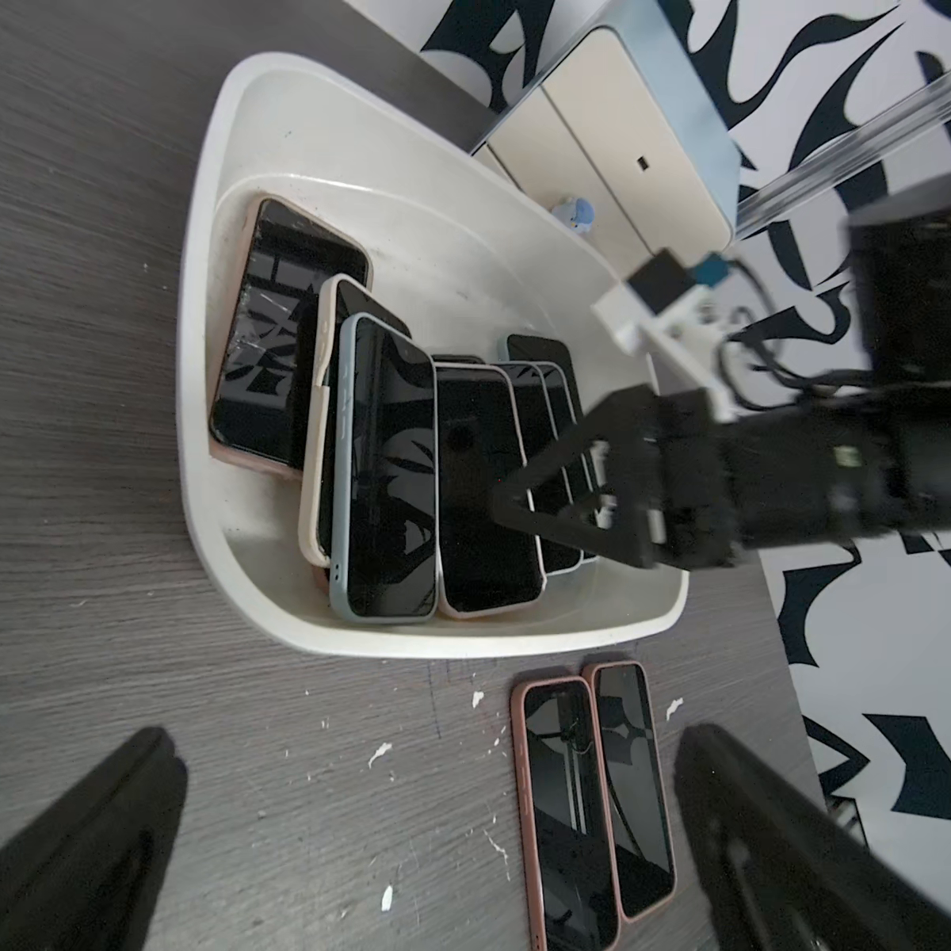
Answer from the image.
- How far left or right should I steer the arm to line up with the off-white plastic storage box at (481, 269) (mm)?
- That's 52 millimeters right.
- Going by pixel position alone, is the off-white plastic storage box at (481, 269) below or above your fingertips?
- In the image, the off-white plastic storage box at (481, 269) is above the fingertips.
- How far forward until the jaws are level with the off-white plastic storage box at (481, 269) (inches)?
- 15.4 inches more.
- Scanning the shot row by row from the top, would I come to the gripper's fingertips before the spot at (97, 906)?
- Yes.
